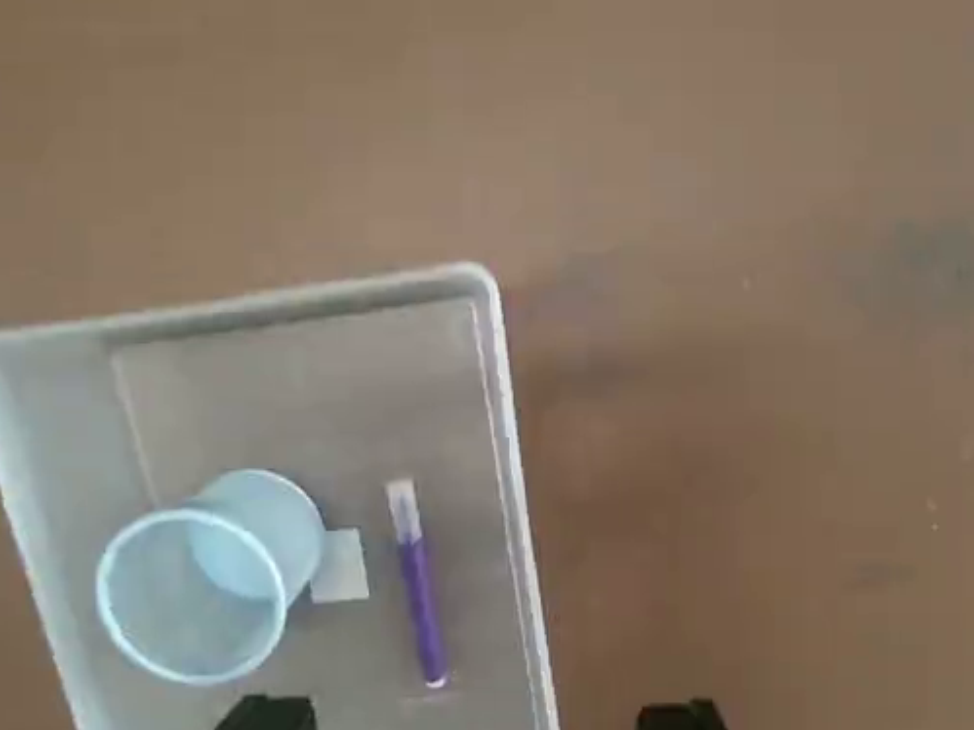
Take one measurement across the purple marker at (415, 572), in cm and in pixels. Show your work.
Actual size: about 13.7 cm
Edge pixels: (398, 479), (437, 688)
Size in the image = sqrt((437 - 398)^2 + (688 - 479)^2) = 213 px
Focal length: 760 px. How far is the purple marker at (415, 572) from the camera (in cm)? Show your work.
Depth = focal length * actual size / size in the image = 760 * 13.7 / 213 = 48.9 cm
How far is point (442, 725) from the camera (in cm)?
49.2
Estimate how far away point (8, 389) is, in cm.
34.9
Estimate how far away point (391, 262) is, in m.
0.422
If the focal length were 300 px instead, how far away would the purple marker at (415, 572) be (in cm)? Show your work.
Depth = focal length * actual size / size in the image = 300 * 13.7 / 213 = 19.3 cm
